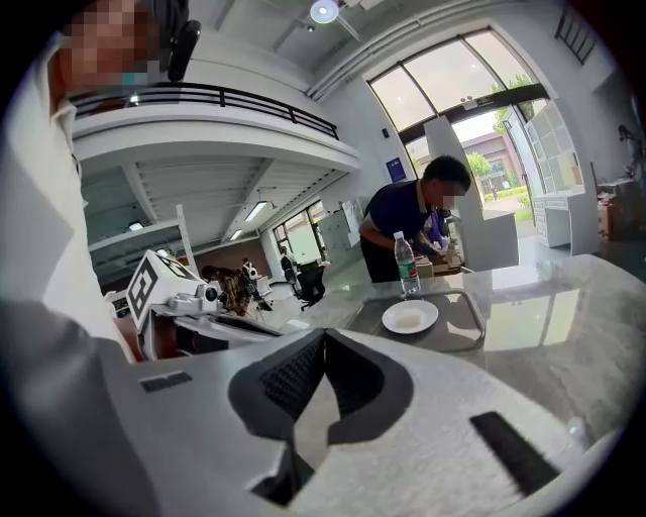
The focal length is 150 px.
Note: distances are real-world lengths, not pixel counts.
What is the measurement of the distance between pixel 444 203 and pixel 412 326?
659mm

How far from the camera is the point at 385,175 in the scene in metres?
2.903

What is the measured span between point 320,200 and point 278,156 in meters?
2.416

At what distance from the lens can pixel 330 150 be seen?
258.6 centimetres

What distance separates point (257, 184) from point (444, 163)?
9.462 ft

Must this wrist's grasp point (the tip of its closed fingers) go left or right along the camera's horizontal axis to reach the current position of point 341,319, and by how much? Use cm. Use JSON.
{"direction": "right", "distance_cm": 6.5}

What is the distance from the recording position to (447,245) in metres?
2.261

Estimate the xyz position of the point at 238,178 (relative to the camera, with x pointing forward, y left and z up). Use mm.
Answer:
(2496, 1647, 1427)

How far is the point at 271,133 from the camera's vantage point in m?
1.674

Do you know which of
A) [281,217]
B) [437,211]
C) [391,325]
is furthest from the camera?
[281,217]

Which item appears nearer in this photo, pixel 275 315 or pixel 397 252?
pixel 397 252

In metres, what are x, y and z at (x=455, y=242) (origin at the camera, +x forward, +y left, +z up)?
(2.265, -2.362, 0.189)

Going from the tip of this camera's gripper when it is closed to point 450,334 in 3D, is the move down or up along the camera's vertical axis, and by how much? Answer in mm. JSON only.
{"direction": "down", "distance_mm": 130}

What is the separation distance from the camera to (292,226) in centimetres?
554.4

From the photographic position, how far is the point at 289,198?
455.7 cm

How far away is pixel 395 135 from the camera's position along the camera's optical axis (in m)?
2.531

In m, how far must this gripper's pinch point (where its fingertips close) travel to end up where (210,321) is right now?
0.110

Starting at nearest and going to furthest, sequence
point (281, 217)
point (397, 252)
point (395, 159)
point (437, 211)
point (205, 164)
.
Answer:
point (397, 252)
point (205, 164)
point (437, 211)
point (395, 159)
point (281, 217)

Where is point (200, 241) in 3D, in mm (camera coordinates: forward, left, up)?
(4437, 4364, 400)

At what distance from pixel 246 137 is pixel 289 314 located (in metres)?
3.245

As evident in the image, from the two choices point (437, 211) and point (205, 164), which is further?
point (437, 211)

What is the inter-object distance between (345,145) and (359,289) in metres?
3.318

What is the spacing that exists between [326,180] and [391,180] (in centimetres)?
170.1

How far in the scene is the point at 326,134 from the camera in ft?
10.042

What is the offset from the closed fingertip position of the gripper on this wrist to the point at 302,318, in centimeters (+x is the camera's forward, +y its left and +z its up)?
(51.0, 9.2, -22.6)

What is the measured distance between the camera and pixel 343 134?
3.224 m

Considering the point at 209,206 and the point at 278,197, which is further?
the point at 278,197
